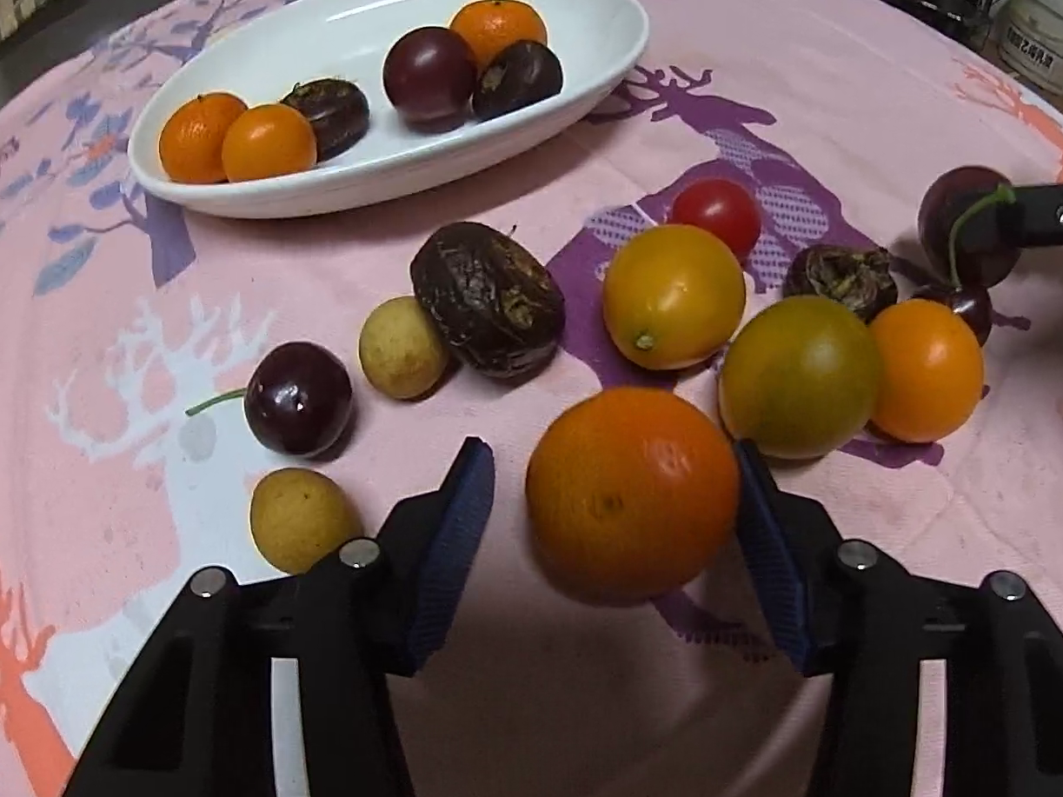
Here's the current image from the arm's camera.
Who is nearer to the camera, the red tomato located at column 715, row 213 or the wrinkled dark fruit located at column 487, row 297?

The wrinkled dark fruit

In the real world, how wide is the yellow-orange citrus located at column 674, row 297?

About 1.5 inches

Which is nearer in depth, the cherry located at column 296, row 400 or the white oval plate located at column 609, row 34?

The cherry

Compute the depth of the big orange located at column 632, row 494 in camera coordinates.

About 3.6 inches

